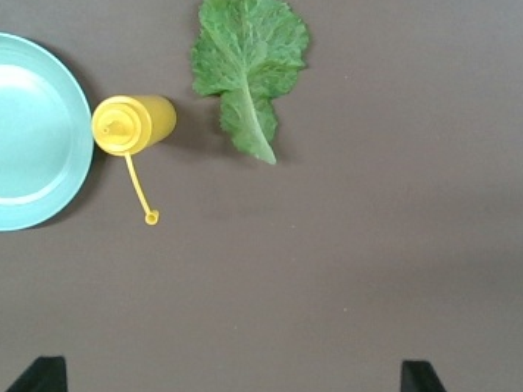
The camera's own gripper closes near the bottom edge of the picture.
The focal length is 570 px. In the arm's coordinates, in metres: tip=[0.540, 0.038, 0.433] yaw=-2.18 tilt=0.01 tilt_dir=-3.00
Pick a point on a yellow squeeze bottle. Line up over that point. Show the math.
Yellow squeeze bottle: at (128, 124)
Spot straight below the gripper: (260, 173)
Gap right in the picture ≈ -0.098 m
Gap up in the picture ≈ 0.060 m
Picture right, in the arm's axes = (cos(yaw), sin(yaw)) = (cos(-2.18), sin(-2.18)) = (-0.572, -0.820)
Picture up, in the arm's axes = (-sin(yaw), cos(yaw)) = (0.820, -0.572)
Move = gap right × picture right + gap up × picture up = -0.098 × (-0.572, -0.820) + 0.060 × (0.820, -0.572) = (0.105, 0.046) m
Target = tip + move = (0.540, 0.038) + (0.105, 0.046) = (0.645, 0.084) m
Distance to move = √(0.105² + 0.046²) = 0.115 m
Lined up to begin with (within 0.02 m)? 0.115 ≥ 0.02, so no
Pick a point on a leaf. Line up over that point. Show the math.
Leaf: at (251, 43)
Spot straight below the gripper: (260, 173)
Gap right in the picture ≈ -0.007 m
Gap up in the picture ≈ 0.132 m
Picture right, in the arm's axes = (cos(yaw), sin(yaw)) = (cos(-2.18), sin(-2.18)) = (-0.572, -0.820)
Picture up, in the arm's axes = (-sin(yaw), cos(yaw)) = (0.820, -0.572)
Move = gap right × picture right + gap up × picture up = -0.007 × (-0.572, -0.820) + 0.132 × (0.820, -0.572) = (0.112, -0.070) m
Target = tip + move = (0.540, 0.038) + (0.112, -0.070) = (0.652, -0.032) m
Distance to move = √(0.112² + (-0.070)²) = 0.132 m
Lined up to begin with (within 0.02 m)? 0.132 ≥ 0.02, so no
